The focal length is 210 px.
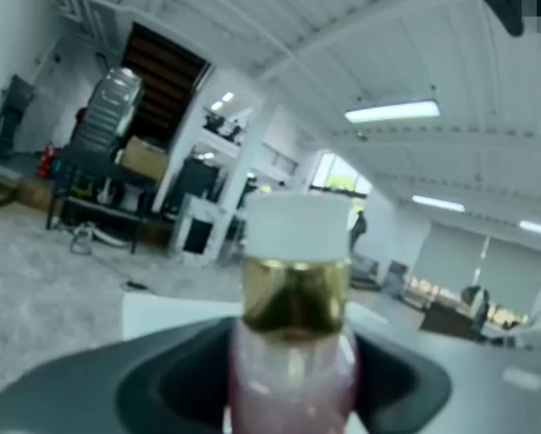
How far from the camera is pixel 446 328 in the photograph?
143.7 centimetres

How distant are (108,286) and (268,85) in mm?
3180

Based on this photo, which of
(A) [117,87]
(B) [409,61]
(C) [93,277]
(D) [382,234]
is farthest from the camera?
(D) [382,234]

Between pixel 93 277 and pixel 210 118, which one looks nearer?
pixel 93 277

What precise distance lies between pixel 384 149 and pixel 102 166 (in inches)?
170.25

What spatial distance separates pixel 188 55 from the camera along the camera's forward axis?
258.1 cm

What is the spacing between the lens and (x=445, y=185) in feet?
11.590

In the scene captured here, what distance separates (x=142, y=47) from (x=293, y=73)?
229.2 centimetres

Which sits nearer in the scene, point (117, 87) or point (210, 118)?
point (117, 87)

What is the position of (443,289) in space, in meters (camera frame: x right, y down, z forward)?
(4.628, 1.983, 4.398)

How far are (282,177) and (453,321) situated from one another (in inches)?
248.09

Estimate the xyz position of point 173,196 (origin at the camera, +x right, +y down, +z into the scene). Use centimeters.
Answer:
(-140.2, -28.5, 285.8)

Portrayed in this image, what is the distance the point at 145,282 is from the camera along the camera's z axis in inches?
65.03

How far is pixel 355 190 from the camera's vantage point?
608.0 cm

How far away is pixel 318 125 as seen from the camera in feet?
11.631

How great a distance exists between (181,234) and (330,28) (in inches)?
105.05

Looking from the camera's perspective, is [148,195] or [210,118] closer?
[148,195]

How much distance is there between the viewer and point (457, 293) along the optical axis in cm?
409.3

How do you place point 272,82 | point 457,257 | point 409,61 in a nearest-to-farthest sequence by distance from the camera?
point 409,61 → point 272,82 → point 457,257

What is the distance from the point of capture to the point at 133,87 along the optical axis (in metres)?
2.158

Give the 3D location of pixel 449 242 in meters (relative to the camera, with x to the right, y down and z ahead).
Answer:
(4.921, 0.726, 4.604)

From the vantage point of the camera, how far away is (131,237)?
2.286 metres

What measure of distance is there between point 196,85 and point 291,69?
1.678 metres
